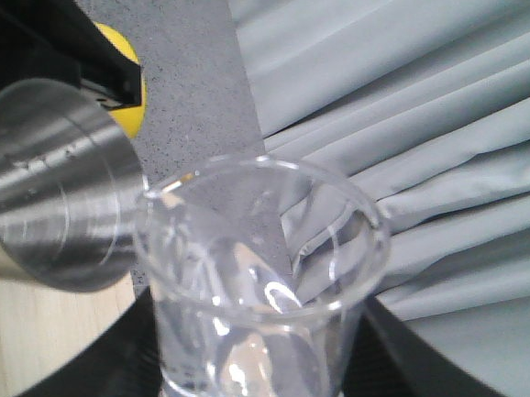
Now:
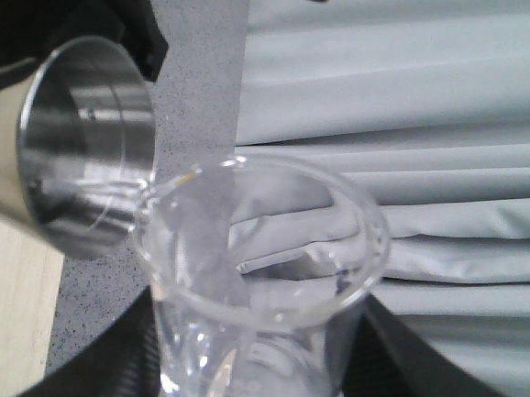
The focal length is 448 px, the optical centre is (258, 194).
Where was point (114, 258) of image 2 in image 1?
hidden
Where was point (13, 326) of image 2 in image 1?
hidden
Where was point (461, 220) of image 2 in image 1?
[515, 124]
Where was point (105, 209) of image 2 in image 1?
[114, 239]
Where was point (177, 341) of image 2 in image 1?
moved
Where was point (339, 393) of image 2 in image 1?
moved
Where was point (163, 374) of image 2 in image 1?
moved
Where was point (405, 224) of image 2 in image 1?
[457, 150]
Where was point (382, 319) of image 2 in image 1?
on the gripper
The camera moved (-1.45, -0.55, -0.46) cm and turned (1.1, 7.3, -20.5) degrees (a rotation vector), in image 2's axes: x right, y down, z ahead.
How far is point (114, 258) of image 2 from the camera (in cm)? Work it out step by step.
In image 1: hidden, so can't triangulate
Estimated depth ~ 38.4 cm
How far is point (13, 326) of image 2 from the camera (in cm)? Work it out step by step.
In image 1: hidden, so can't triangulate
Estimated depth ~ 26.3 cm
